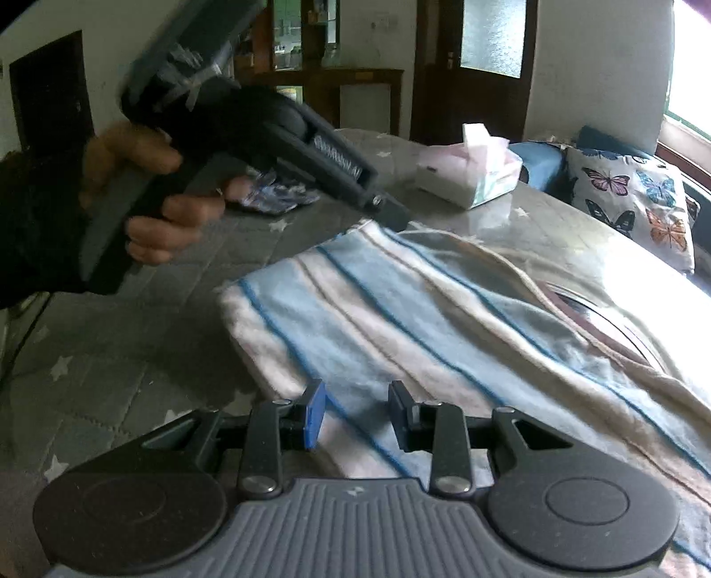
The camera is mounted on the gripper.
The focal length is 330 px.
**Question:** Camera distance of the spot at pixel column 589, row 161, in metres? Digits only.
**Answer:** 1.07

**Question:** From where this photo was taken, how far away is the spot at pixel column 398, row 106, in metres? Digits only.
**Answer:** 2.16

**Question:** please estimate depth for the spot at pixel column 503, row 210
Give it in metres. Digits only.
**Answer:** 0.37

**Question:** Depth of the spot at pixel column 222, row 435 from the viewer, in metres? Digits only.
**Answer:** 0.08

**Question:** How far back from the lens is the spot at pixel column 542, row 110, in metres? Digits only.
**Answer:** 1.42

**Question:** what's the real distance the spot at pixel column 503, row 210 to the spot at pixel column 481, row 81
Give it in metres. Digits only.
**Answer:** 2.10

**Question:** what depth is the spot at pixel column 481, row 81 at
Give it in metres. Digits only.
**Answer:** 1.75

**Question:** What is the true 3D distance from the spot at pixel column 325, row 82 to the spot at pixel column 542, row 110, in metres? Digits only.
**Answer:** 1.42

